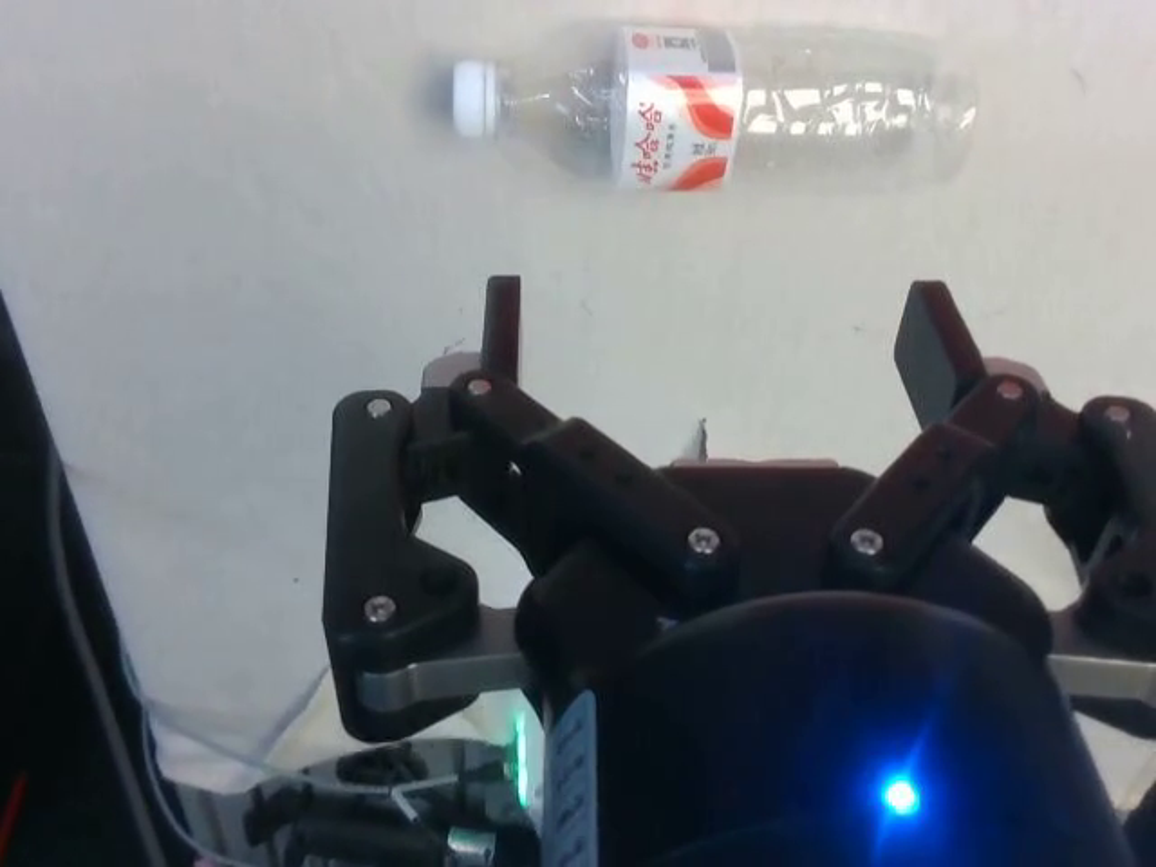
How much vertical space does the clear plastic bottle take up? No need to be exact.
around 0.06m

